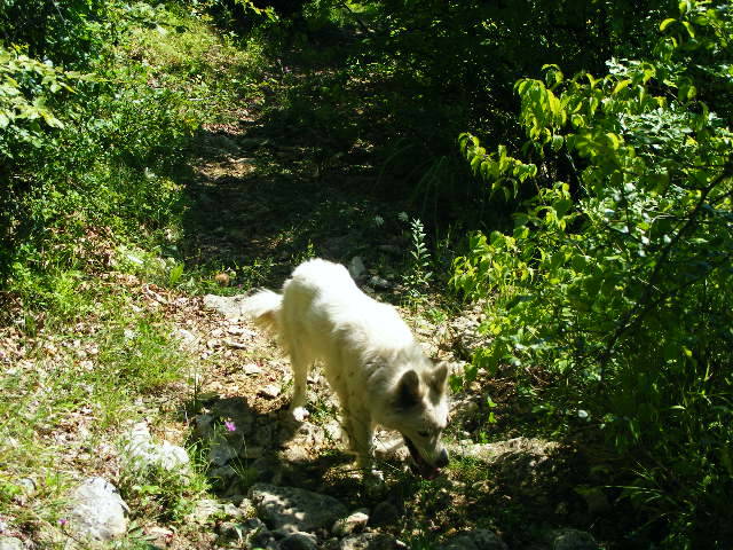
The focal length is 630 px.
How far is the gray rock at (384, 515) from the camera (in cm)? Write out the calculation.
Endpoints: (370, 513), (399, 513)
Actual span: about 19.8 cm
Span in pixels = 399 - 370 = 29 px
Distance = focal length * actual span / span in pixels = 630 * 19.8 / 29 = 430.1 cm
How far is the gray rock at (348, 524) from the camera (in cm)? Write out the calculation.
Endpoints: (331, 529), (369, 516)
Actual span: about 25.6 cm
Span in pixels = sqrt((369 - 331)^2 + (529 - 516)^2) = 40 px
Distance = focal length * actual span / span in pixels = 630 * 25.6 / 40 = 403.2 cm
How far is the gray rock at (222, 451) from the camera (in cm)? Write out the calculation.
Endpoints: (210, 463), (234, 446)
Actual span: about 20.8 cm
Span in pixels = sqrt((234 - 210)^2 + (463 - 446)^2) = 29 px
Distance = focal length * actual span / span in pixels = 630 * 20.8 / 29 = 451.9 cm
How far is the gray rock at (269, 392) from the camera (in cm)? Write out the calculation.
Endpoints: (257, 392), (281, 391)
Actual span: about 20.4 cm
Span in pixels = sqrt((281 - 257)^2 + (392 - 391)^2) = 24 px
Distance = focal length * actual span / span in pixels = 630 * 20.4 / 24 = 535.5 cm
